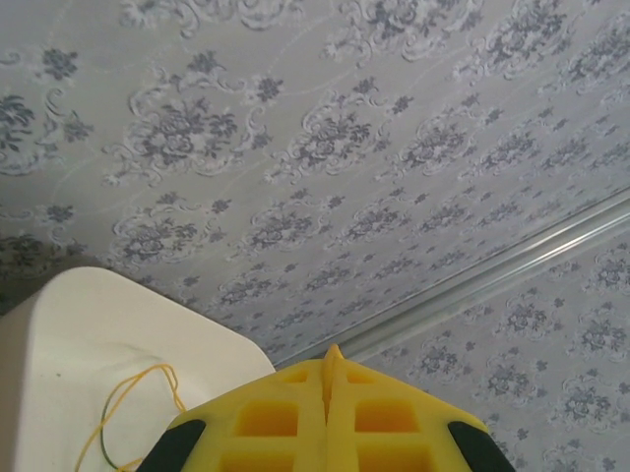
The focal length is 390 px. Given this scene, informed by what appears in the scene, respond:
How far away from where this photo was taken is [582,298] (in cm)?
50.3

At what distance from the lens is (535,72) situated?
256 mm

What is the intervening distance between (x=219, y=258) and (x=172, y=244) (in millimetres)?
42

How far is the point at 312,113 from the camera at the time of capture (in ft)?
0.705

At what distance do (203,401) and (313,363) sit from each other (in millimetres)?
314

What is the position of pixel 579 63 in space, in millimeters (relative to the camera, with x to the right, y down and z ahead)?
(181, -121, 266)

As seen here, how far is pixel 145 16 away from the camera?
5.75 inches

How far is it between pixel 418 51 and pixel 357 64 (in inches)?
1.42

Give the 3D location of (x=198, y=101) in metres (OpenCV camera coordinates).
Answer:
(-0.058, -0.064, 0.183)

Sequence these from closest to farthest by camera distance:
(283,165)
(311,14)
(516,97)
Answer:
(311,14), (283,165), (516,97)

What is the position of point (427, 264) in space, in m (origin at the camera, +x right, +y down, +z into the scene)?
(0.129, 0.033, 0.463)

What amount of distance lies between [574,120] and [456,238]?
16.1 centimetres

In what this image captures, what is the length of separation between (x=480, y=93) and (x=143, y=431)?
0.335 meters

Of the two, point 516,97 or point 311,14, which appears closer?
point 311,14

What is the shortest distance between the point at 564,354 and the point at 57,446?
20.96 inches

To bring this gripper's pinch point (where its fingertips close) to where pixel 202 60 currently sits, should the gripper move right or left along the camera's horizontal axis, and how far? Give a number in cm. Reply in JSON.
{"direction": "left", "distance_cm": 5.3}

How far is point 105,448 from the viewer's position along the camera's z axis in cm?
24.5

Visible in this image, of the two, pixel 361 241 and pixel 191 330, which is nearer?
pixel 191 330

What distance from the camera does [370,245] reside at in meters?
0.369

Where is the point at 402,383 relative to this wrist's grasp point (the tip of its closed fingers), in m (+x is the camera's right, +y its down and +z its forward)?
(0.015, -0.006, -0.016)

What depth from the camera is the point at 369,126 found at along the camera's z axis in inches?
9.43

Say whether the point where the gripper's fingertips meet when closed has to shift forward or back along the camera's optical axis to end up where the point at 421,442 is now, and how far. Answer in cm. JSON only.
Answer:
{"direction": "back", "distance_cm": 3.5}

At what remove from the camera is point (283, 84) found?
19.3 centimetres

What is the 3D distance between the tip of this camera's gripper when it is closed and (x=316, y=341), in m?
0.471

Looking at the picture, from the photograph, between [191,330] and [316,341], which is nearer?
[191,330]

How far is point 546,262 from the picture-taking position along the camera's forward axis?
1.730 feet

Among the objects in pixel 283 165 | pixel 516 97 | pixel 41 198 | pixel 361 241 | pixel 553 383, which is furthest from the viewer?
pixel 553 383
